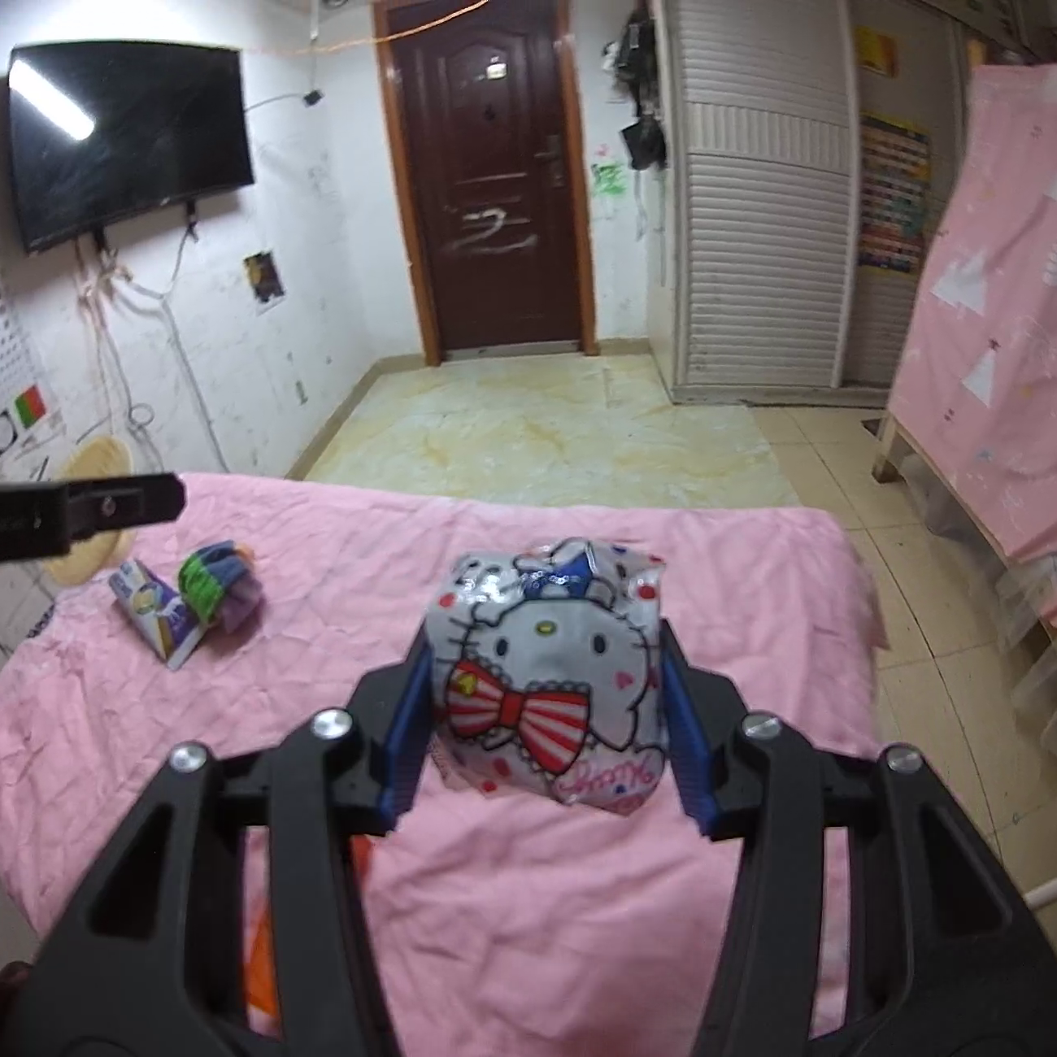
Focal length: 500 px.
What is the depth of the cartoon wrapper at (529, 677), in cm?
9.8
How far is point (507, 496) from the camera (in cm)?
161.6
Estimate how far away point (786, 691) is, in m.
0.192
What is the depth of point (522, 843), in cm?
16.3
